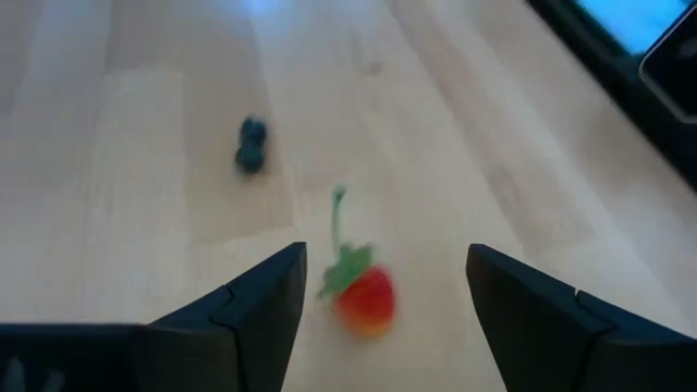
Query: wrist view, how much up or down to line the jaws with the red strawberry seen at x=365, y=302? Reply in plain English.
Result: Nudge it 30 mm down.
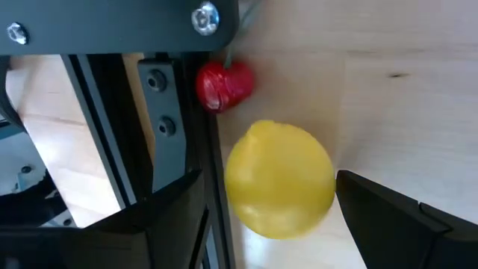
Query: wrist view, how much up or down to line the jaws with the red berry? Reply in plain English.
Result: Nudge it 42 mm up.
